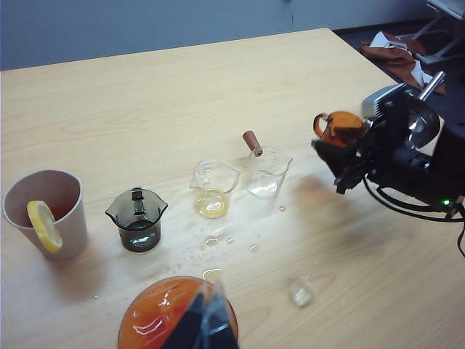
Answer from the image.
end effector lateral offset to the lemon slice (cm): 17.2 left
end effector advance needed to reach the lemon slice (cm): 17.9
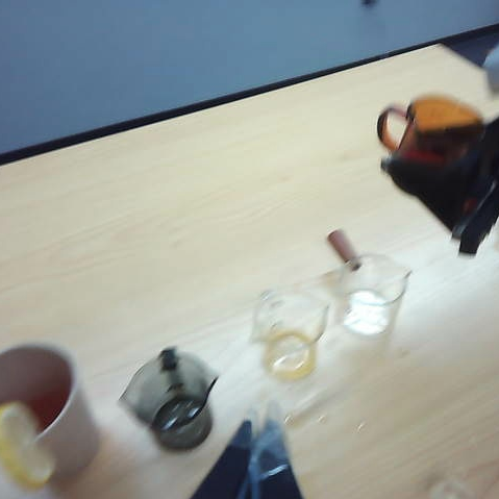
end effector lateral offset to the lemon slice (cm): 15.6 left
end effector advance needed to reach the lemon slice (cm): 11.9
